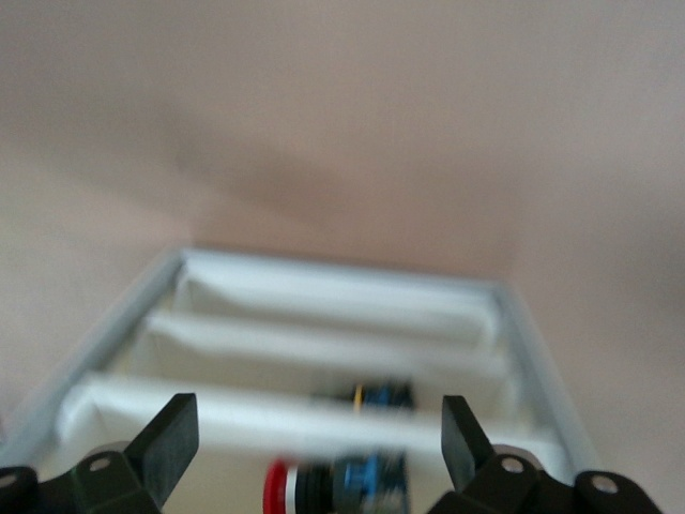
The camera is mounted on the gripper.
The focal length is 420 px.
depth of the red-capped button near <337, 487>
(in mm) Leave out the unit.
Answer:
214
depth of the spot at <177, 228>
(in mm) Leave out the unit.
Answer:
346
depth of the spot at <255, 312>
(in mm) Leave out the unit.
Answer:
343
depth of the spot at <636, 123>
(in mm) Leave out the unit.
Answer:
265
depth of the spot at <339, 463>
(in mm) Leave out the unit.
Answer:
222
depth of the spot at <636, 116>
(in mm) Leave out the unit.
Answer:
263
